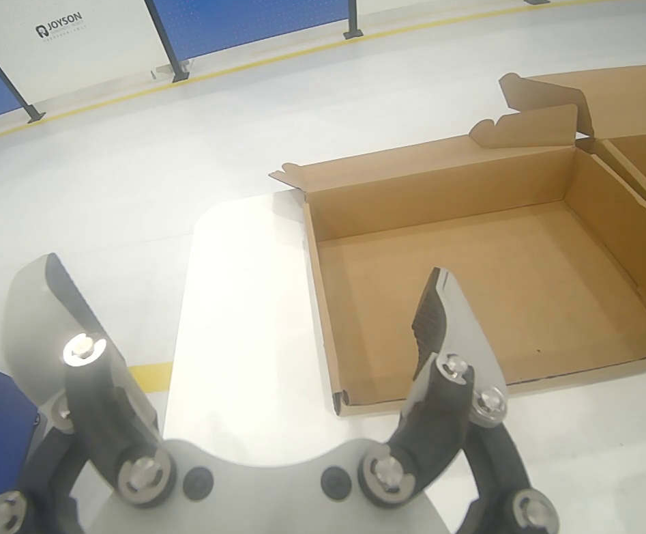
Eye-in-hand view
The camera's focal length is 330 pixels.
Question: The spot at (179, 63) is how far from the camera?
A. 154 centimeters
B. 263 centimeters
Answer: B. 263 centimeters

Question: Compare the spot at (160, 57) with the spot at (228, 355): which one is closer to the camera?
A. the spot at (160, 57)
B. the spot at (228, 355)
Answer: B. the spot at (228, 355)

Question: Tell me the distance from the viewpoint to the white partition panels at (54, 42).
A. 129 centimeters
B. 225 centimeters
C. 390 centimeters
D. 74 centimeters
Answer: B. 225 centimeters

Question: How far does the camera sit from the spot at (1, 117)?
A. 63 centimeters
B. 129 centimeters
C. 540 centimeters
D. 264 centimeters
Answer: D. 264 centimeters

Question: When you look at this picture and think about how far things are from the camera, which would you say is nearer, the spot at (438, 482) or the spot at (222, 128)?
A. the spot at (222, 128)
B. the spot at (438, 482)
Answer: B. the spot at (438, 482)

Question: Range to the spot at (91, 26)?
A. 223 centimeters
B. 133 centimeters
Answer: A. 223 centimeters

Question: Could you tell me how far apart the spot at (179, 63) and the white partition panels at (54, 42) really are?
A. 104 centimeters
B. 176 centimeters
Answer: A. 104 centimeters

